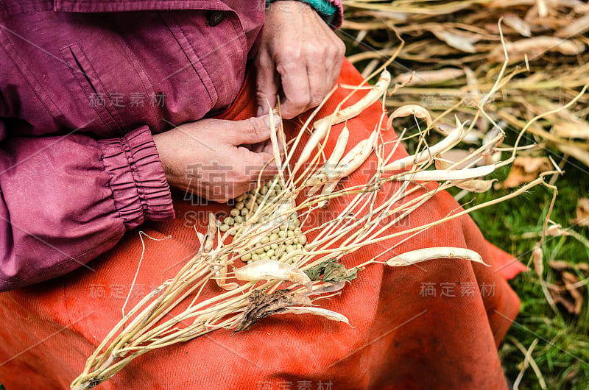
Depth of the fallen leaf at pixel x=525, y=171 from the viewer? 39.3 in
